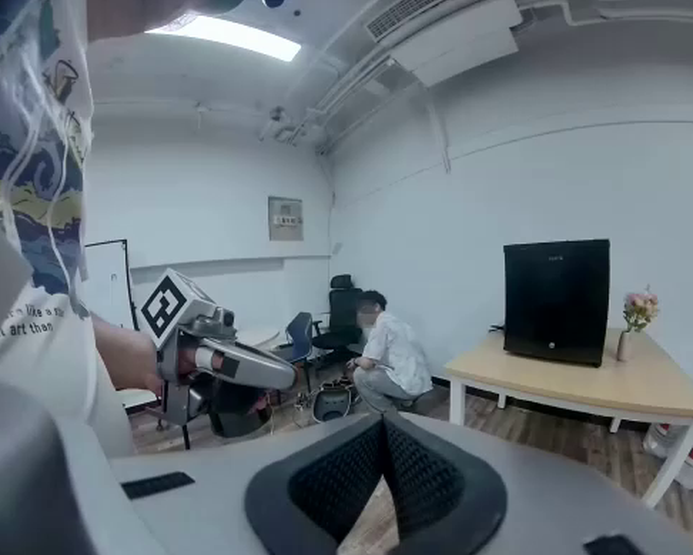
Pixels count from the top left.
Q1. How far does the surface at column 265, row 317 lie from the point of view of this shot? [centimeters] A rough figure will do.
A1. 255

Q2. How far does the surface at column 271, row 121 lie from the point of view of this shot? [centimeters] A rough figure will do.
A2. 216

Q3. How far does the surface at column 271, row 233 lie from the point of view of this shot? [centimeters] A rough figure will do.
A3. 262

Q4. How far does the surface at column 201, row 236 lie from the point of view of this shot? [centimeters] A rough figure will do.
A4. 218

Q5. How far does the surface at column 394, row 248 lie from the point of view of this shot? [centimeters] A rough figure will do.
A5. 222

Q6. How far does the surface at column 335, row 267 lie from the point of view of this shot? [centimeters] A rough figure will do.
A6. 305

